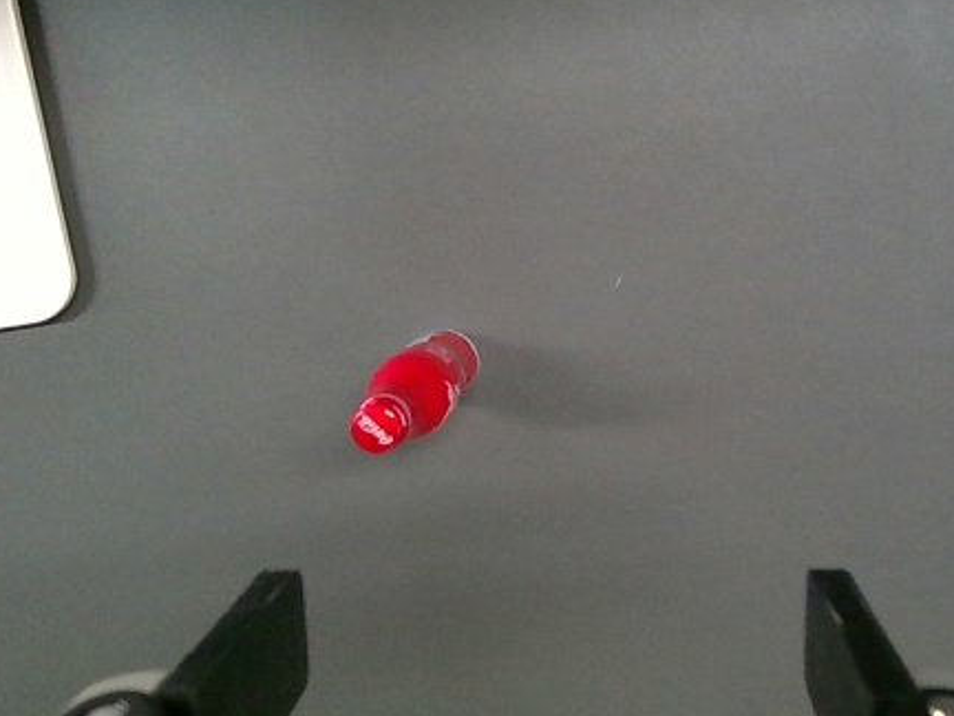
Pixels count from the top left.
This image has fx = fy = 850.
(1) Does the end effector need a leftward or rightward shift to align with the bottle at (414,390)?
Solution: left
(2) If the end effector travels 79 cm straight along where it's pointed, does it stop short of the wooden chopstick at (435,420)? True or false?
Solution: I can't find the wooden chopstick in this picture.
